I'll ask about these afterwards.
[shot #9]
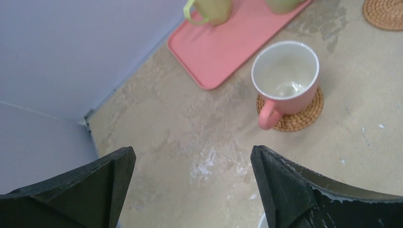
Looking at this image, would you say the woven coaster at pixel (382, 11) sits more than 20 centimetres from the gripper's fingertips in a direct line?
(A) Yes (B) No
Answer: A
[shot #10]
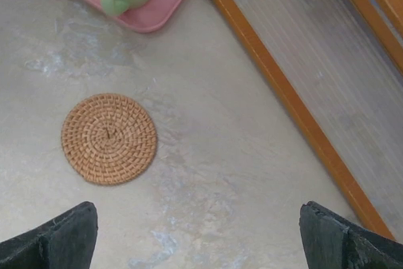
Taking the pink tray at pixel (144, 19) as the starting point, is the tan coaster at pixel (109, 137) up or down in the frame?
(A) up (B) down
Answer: B
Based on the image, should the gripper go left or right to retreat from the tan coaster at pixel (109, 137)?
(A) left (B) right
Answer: B
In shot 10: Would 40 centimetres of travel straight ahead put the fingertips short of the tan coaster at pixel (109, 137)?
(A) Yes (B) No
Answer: B
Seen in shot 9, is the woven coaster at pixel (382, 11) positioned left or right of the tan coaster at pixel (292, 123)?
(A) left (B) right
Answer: B
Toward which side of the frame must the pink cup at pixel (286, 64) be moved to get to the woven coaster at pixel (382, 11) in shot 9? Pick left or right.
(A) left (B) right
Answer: B
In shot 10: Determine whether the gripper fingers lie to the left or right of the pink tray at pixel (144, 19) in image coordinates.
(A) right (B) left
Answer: A
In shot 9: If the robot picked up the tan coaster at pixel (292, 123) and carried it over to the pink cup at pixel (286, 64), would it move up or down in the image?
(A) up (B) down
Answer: A
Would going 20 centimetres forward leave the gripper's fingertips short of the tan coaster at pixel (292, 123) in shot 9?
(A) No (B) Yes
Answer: A
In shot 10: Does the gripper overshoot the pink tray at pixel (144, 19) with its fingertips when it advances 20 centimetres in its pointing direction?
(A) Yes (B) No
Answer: B
